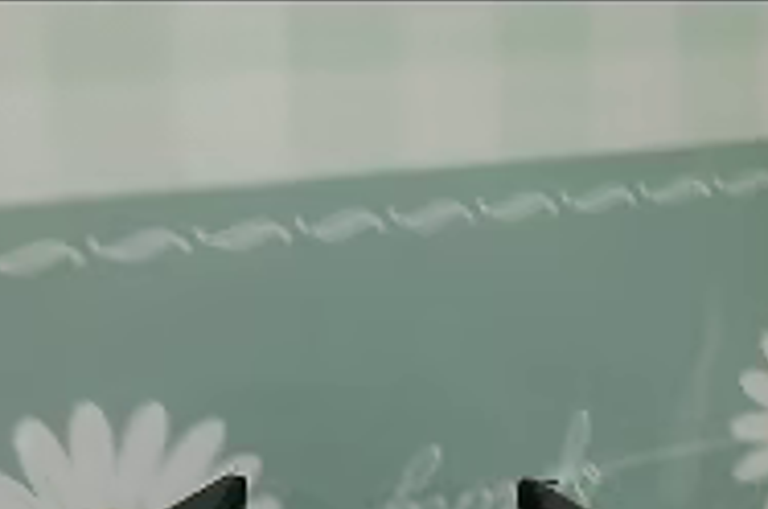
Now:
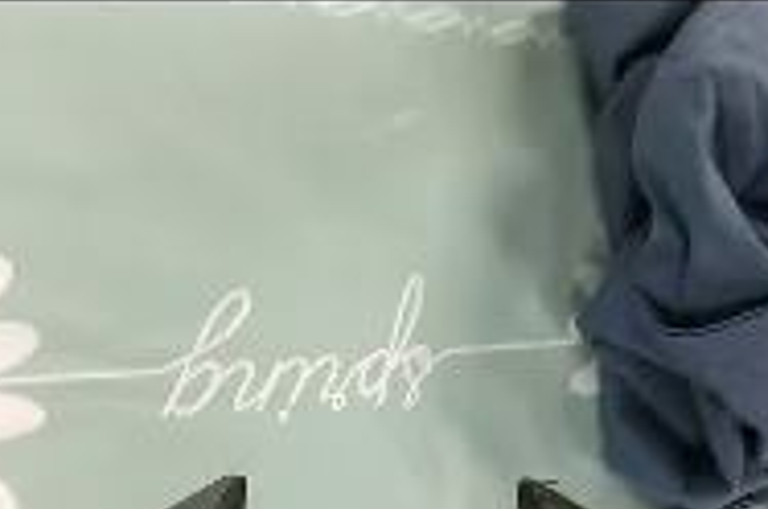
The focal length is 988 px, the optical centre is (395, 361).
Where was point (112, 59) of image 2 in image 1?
[320, 282]
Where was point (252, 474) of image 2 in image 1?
out of view
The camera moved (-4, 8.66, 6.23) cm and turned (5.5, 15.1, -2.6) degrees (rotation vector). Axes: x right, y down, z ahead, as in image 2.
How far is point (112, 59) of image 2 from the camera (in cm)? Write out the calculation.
In image 1: (320, 282)
Lens distortion: small
Without the rotation = (320, 282) rotated by (-5.5, -15.1, 2.6) degrees = (49, 366)
Parallax in y = 366 − 59 = 307 px
Pixels from centre = 366 − 361 = 5 px
Depth = (focal length × move down − pixels from centre × move ahead) ÷ parallax = (988 × 8.66 − 5 × 6.23) ÷ 307 = (8556.08 − 31.15) ÷ 307 = 8524.93 ÷ 307 = 27.8 cm
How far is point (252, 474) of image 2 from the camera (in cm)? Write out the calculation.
In image 1: out of view, so can't triangulate
Depth by eye ≈ 30.1 cm
